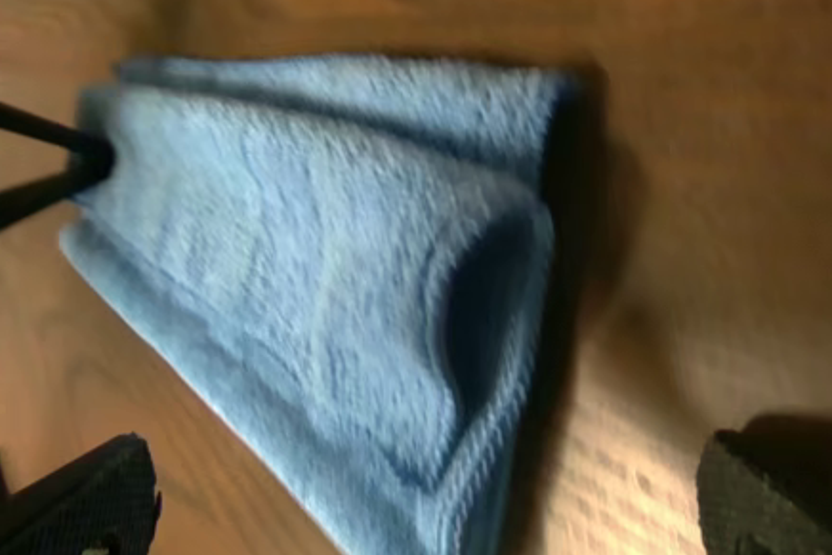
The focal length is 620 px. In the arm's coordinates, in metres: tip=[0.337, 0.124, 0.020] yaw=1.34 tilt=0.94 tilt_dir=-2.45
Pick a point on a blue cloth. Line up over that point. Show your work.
Blue cloth: pixel (308, 237)
Spot straight below the gripper: (529, 453)
Offset right in the picture ≈ -0.064 m
Offset up in the picture ≈ 0.045 m
Picture right, in the arm's axes = (cos(yaw), sin(yaw)) = (cos(1.34), sin(1.34)) = (0.229, 0.973)
Picture up, in the arm's axes = (-sin(yaw), cos(yaw)) = (-0.973, 0.229)
Move = offset right · picture right + offset up · picture up = -0.064 · (0.229, 0.973) + 0.045 · (-0.973, 0.229) = (-0.058, -0.052) m
New position = tip + move = (0.337, 0.124) + (-0.058, -0.052) = (0.279, 0.072) m
Distance to move = √((-0.058)² + (-0.052)²) = 0.078 m
Lined up to begin with (within 0.02 m)? 0.078 ≥ 0.02, so no
